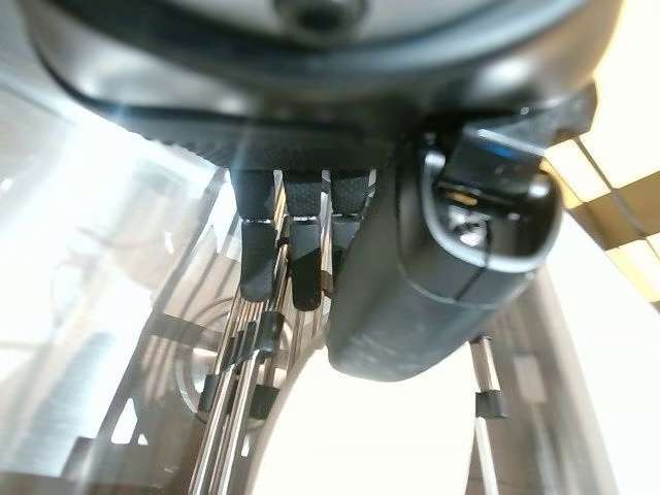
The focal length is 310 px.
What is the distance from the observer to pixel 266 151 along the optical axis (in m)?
0.068

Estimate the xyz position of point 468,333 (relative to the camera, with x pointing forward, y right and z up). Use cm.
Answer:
(6.2, 2.5, -1.5)

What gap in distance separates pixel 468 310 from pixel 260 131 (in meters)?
0.051

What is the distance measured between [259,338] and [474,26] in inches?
3.87

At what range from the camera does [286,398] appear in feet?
0.323

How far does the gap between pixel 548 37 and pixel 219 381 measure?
0.114m

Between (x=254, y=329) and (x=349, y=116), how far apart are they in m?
0.083

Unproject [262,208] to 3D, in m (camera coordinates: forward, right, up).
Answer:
(0.118, -0.031, 0.020)

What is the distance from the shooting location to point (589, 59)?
46mm

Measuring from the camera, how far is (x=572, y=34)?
0.043 metres

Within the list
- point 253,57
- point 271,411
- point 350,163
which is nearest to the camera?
point 253,57

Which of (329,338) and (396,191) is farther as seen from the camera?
(329,338)

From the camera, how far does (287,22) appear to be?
43 mm

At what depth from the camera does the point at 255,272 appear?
12.5 centimetres

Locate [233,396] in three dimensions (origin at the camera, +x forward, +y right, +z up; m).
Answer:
(0.099, -0.035, -0.043)

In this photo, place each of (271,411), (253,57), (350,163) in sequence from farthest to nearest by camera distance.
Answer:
(271,411), (350,163), (253,57)

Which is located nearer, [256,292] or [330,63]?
[330,63]

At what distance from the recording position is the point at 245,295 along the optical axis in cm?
12.0

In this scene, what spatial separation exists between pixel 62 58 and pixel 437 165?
0.061 meters

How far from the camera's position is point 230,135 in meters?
0.061

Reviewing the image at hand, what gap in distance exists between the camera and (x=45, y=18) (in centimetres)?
4.3
